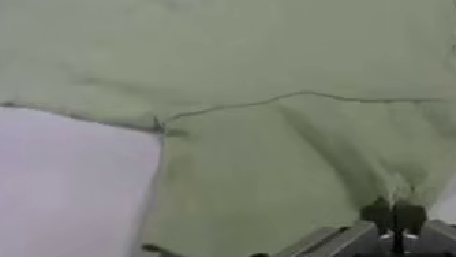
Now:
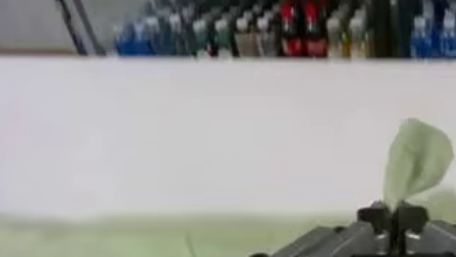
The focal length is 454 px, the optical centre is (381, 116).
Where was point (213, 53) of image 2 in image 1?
out of view
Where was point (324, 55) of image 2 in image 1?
out of view
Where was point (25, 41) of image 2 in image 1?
out of view
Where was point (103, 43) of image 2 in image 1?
out of view
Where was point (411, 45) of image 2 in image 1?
out of view
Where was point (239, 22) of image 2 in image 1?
out of view
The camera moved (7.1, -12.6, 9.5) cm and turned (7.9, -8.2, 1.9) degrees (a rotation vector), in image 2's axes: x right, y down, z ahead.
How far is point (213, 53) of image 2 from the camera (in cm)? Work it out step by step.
Same point in image 1: out of view, so can't triangulate
Estimated depth ≈ 143.6 cm
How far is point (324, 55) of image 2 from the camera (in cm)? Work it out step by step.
Same point in image 1: out of view, so can't triangulate
Estimated depth ≈ 135.9 cm
